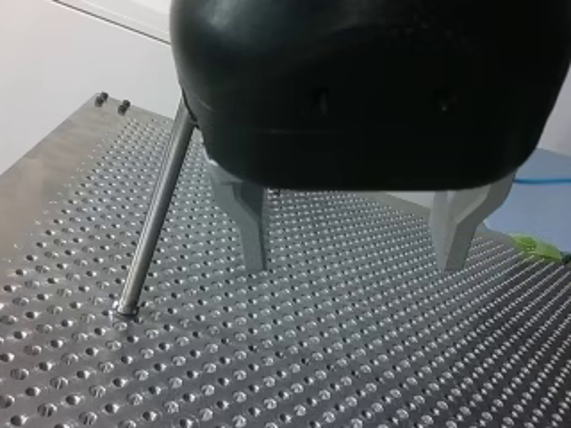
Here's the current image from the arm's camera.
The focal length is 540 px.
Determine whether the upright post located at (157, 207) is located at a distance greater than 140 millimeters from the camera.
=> Yes.
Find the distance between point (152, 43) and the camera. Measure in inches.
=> About 46.7 inches.
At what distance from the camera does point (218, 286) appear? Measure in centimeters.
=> About 44.3 centimeters.
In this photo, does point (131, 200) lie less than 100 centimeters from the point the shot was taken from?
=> Yes.
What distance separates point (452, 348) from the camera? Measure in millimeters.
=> About 487 millimeters.
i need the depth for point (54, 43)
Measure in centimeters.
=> About 117.1 centimeters.
